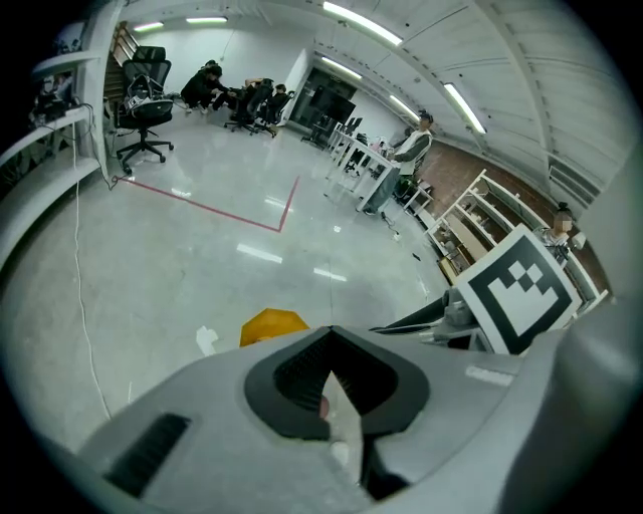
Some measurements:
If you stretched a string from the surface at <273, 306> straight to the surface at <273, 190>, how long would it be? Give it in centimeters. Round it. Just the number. 117
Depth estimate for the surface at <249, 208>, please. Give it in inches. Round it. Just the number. 42
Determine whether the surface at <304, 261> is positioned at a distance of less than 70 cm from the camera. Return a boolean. False
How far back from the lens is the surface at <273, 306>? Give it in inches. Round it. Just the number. 28
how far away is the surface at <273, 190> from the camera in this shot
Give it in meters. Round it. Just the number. 1.40
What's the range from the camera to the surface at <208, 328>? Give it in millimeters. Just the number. 496
